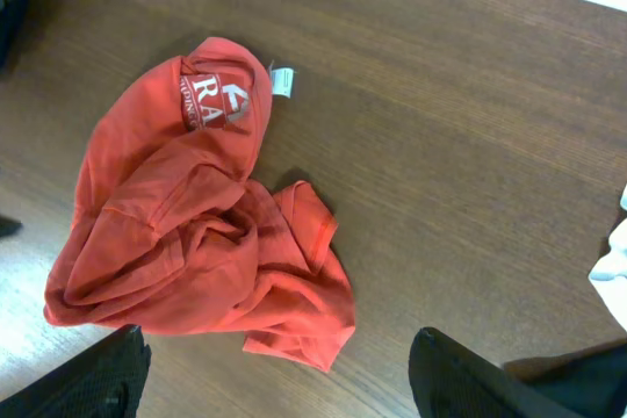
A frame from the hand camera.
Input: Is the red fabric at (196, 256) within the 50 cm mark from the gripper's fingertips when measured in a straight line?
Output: yes
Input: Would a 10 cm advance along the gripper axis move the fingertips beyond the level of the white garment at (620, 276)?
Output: no
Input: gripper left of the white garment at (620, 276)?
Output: yes
